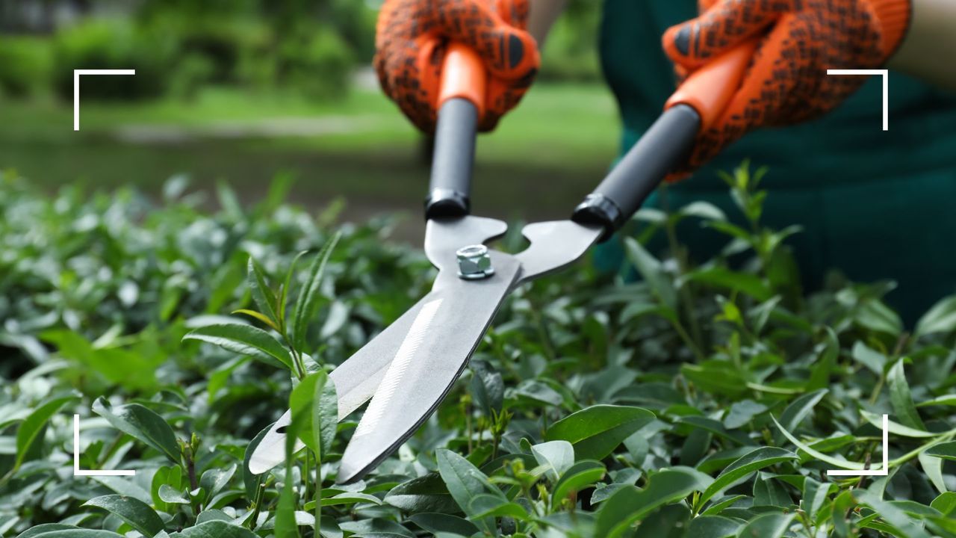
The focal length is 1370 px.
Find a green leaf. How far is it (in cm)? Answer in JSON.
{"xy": [311, 292], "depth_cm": 79.5}
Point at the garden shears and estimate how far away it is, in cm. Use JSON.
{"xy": [482, 269], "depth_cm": 89.4}
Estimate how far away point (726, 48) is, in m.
1.026
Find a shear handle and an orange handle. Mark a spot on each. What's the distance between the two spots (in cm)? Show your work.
Shear handle: pixel (665, 140), depth ≈ 96.6 cm
Orange handle: pixel (714, 84), depth ≈ 100.7 cm
Offset in the image plane ≈ 6.2 cm
Depth offset = 100.7 - 96.6 = 4.1 cm
Distance = sqrt(offset in the image plane^2 + depth offset^2) = sqrt(6.2^2 + 4.1^2) = 7.4 cm
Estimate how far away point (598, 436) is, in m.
0.805
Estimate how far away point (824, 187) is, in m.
1.352
